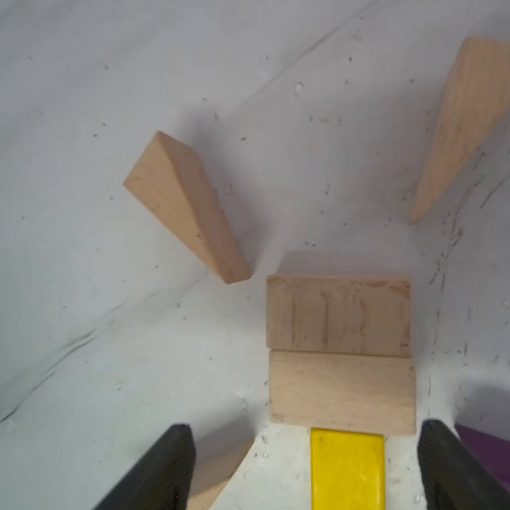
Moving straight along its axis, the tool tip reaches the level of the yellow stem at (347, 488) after 0.9 inches.
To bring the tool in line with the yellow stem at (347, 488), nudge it right.
